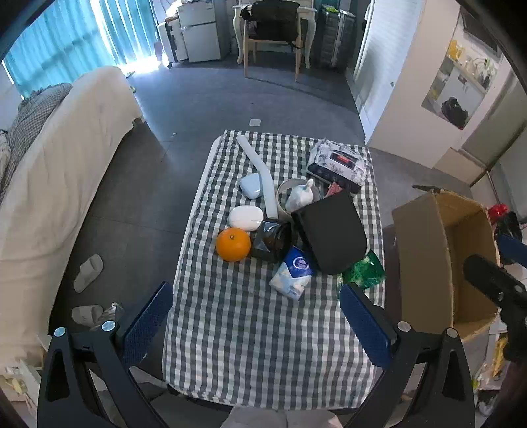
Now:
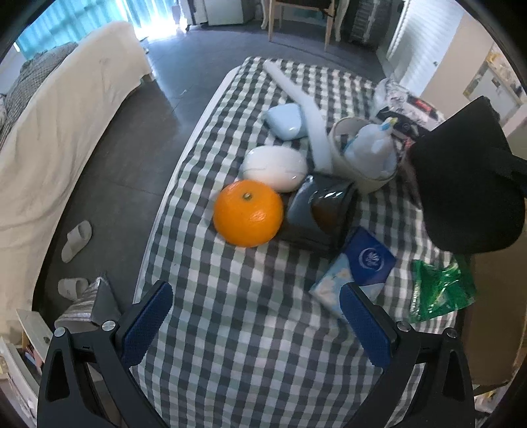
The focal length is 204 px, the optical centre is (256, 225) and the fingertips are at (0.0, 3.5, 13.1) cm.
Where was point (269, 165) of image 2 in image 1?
[242, 218]
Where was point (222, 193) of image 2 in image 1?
[219, 236]
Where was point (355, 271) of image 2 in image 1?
[291, 270]
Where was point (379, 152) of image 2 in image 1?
[301, 203]
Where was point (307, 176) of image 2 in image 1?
[262, 222]
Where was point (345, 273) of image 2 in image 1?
[286, 272]
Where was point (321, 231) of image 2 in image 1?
[270, 251]
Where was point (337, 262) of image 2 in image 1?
[281, 266]
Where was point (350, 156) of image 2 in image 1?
[288, 206]
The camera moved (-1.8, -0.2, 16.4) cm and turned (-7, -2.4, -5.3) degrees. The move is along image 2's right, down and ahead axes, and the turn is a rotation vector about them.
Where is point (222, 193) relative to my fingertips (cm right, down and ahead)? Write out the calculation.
Same point in image 1: (219, 236)
Lens distortion: small
Without the rotation = (219, 236) rotated by (7, 2.4, 5.3) degrees = (228, 208)
Disparity in y = 208 − 193 = 15 px
Pixels from centre = 208 − 225 = -17 px
Depth = (focal length × move down − pixels from centre × move ahead) / disparity = (204 × (-0.2) − (-17) × 16.4) / 15 = (-40.8 − (-278.8)) / 15 = 238 / 15 = 15.9 cm
Right of the camera = (x − centre x) × depth / focal length = (222 − 256) × 15.9 / 204 = -2.6 cm
Down from the camera = (y − centre y) × depth / focal length = (193 − 225) × 15.9 / 204 = -2.5 cm
Offset = (right, down, depth) − fingertips = (-2.6, -2.5, 15.9) − (0.0, 3.5, 13.1) = (-2.6, -6.0, 2.8) cm
Is that point where the fingertips would close? no
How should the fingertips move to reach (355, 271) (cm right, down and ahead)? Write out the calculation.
Same point in image 1: (291, 270)
Lens distortion: too large to triangulate
Estimated depth ≈ 14.8 cm
Right of the camera ≈ 8.0 cm
Down from the camera ≈ 3.7 cm
Offset = (right, down, depth) − fingertips = (8.0, 3.7, 14.8) − (0.0, 3.5, 13.1) = (8.0, 0.2, 1.7) cm
Is that point where the fingertips would close? no
